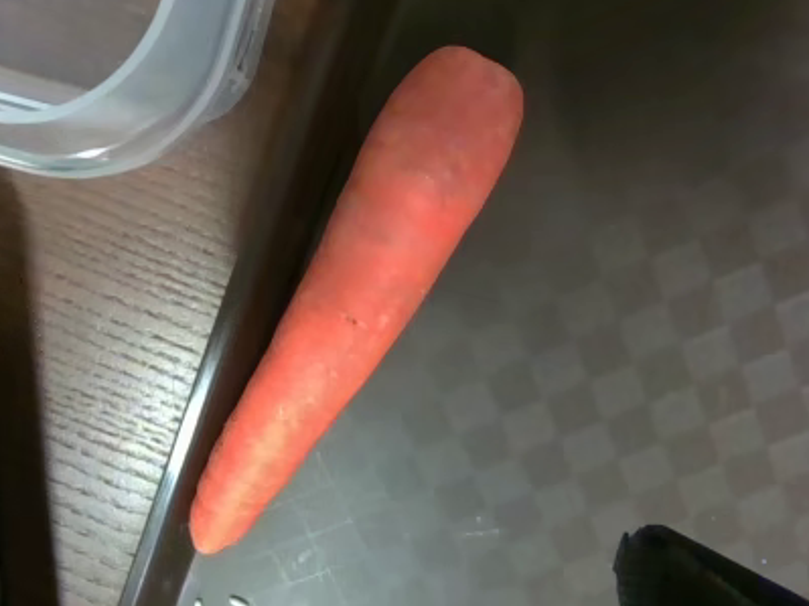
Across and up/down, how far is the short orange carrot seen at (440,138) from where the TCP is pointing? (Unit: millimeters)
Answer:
Right: 28 millimetres, up: 48 millimetres
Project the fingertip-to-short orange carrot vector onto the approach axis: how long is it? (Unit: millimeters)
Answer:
68 millimetres
